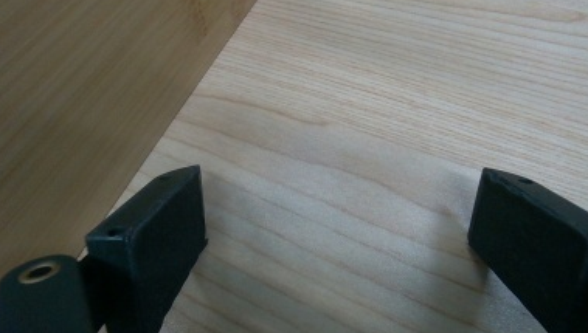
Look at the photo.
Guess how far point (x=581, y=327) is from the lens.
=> The depth is 60 mm.
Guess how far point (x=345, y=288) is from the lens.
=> The depth is 95 mm.
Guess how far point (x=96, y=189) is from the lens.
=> The depth is 100 mm.
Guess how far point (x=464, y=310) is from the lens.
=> The depth is 91 mm.
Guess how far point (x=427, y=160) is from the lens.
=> The depth is 113 mm.
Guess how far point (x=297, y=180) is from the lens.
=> The depth is 112 mm.
